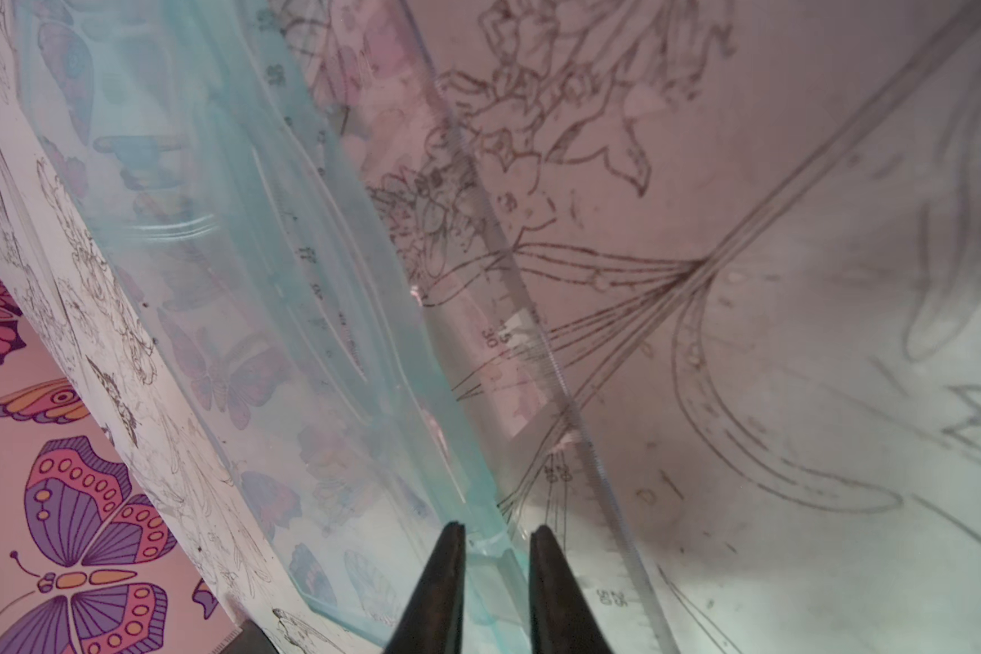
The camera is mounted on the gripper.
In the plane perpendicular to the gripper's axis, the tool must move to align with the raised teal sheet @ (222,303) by 12 cm to the left and 2 cm up.
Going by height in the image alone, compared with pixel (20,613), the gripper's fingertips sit higher.
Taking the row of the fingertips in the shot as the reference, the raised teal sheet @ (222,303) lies above it.
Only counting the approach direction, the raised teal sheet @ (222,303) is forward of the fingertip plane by 9 cm.
